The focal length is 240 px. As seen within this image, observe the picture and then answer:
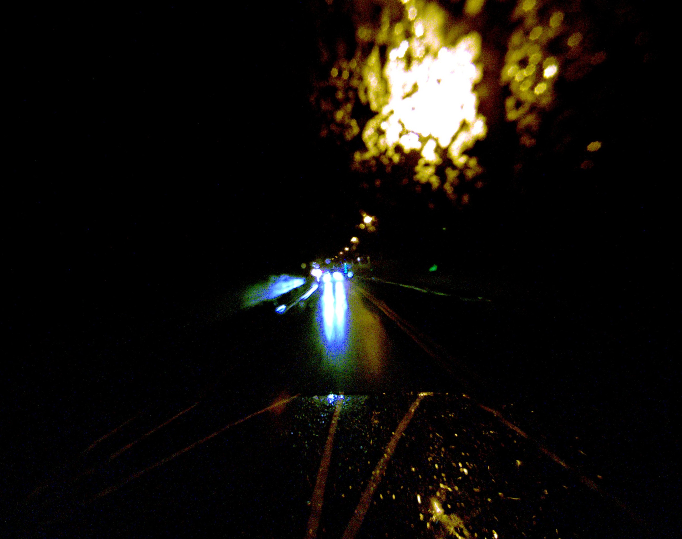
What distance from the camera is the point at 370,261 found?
44.6 meters

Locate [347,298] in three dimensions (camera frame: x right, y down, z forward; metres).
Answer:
(0.29, 1.51, 13.57)

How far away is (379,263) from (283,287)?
78.2 feet

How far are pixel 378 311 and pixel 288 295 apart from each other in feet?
23.5

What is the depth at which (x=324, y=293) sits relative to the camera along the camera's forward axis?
17211 mm

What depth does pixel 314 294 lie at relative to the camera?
54.6 ft

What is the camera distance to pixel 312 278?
35.2 meters

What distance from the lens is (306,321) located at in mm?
7928

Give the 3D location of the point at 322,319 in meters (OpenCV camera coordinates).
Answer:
(-0.69, 1.61, 8.18)

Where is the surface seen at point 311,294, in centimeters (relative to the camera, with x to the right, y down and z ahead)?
(-212, 154, 1649)

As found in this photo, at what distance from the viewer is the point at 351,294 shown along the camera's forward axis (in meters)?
16.1

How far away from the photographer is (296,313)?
959 cm

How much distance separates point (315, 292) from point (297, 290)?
4.35 ft

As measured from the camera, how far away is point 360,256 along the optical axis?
52316 mm

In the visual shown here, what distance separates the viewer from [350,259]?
67604mm
